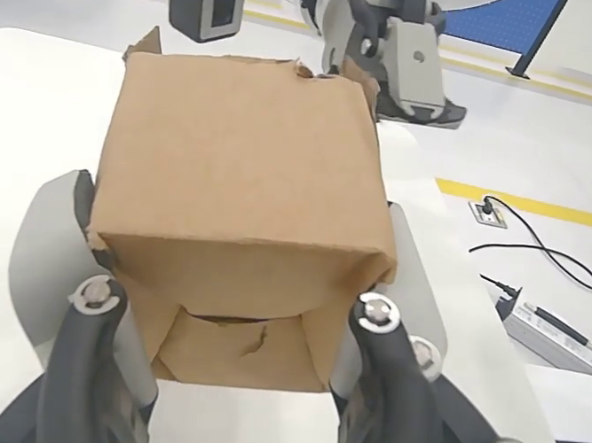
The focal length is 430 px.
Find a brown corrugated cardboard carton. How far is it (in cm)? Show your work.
Position in the image: (242, 219)
Opposite edges: (97, 189), (394, 257)
Span in pixels = √((394 − 97)² + (257 − 189)²) = 305 px
Actual span ≈ 7.0 cm
Depth = focal length × actual span ÷ span in pixels = 430 × 7.0 ÷ 305 = 9.9 cm
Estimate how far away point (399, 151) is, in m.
0.555
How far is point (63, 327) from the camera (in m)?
0.080
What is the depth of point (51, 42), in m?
0.558
